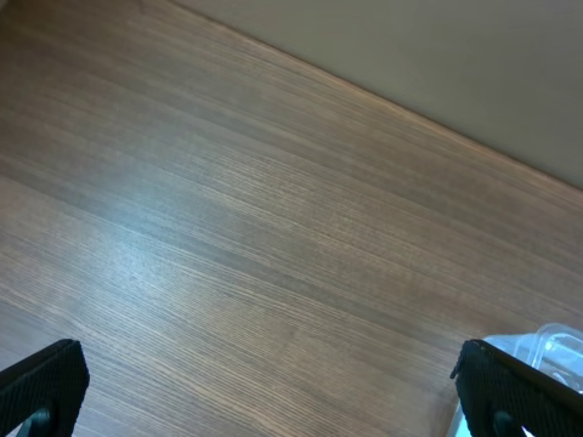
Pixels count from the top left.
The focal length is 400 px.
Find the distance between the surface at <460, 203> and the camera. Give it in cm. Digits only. 44.9
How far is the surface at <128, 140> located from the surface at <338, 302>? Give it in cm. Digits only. 28.8
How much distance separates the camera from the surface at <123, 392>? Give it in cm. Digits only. 36.5
